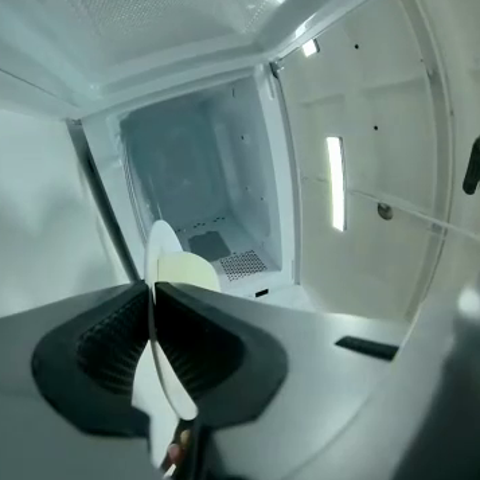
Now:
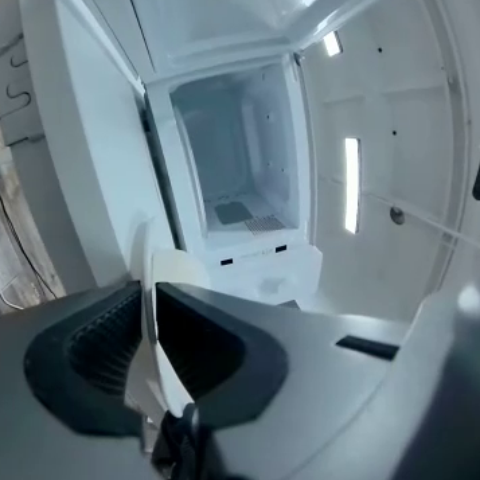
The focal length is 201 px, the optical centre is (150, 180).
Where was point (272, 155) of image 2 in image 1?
[249, 179]
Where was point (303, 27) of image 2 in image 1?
[277, 32]
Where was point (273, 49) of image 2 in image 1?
[244, 60]
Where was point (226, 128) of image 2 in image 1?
[198, 149]
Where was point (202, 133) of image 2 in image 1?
[171, 156]
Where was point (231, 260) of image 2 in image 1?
hidden
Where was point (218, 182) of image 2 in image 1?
[192, 208]
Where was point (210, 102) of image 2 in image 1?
[178, 121]
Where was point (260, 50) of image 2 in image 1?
[223, 64]
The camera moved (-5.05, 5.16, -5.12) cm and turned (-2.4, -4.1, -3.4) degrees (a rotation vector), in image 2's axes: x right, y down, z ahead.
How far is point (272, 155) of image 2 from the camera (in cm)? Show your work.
In image 1: (249, 179)
Lens distortion: too large to triangulate
Depth by eye: about 40.4 cm
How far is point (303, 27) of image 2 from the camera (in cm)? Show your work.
In image 1: (277, 32)
Lens distortion: too large to triangulate
Depth by eye: about 15.2 cm
